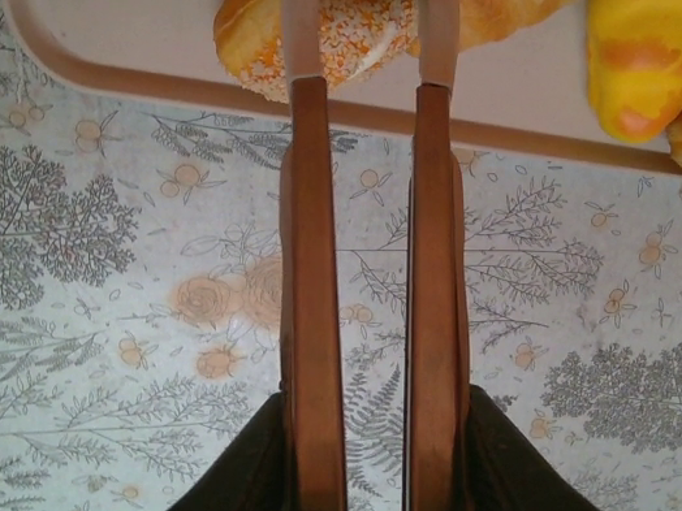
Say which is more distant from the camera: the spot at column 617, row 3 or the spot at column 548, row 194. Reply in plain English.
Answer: When the spot at column 617, row 3 and the spot at column 548, row 194 are compared by camera distance, the farther is the spot at column 548, row 194.
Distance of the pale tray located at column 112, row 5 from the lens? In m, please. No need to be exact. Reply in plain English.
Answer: The distance from the camera to the pale tray located at column 112, row 5 is 0.21 m.
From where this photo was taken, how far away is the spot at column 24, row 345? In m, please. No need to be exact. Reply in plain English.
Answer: The spot at column 24, row 345 lies at roughly 0.27 m from the camera.
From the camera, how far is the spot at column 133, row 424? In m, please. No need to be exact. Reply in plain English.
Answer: From the viewpoint of this photo, the spot at column 133, row 424 is 0.30 m away.
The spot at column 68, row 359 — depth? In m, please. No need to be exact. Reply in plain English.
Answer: The spot at column 68, row 359 sits 0.28 m from the camera.
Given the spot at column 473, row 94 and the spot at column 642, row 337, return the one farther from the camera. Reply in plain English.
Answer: Of the spot at column 473, row 94 and the spot at column 642, row 337, the camera is farther from the spot at column 642, row 337.
